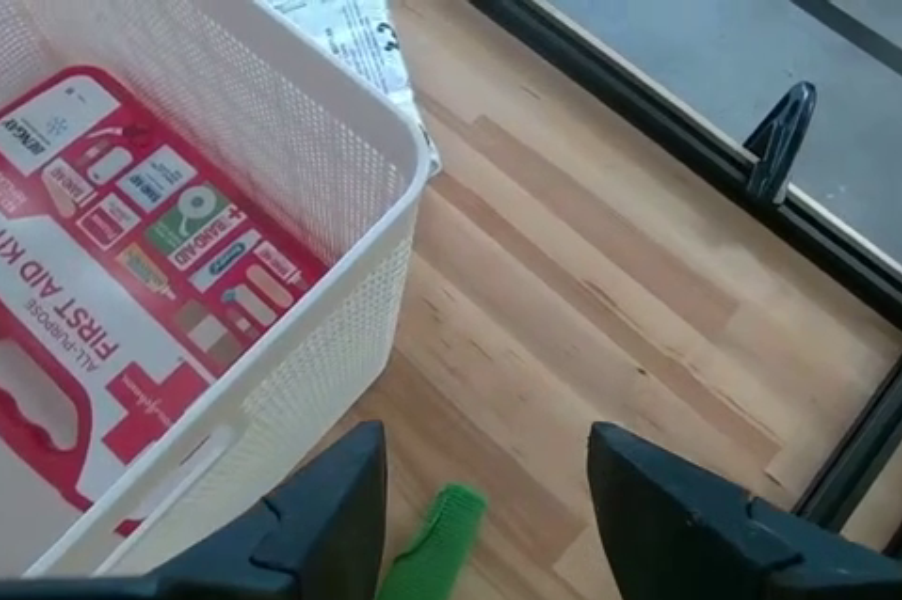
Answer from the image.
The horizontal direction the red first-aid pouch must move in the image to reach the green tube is right.
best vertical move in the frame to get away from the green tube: up
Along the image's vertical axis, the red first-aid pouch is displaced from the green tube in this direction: up.
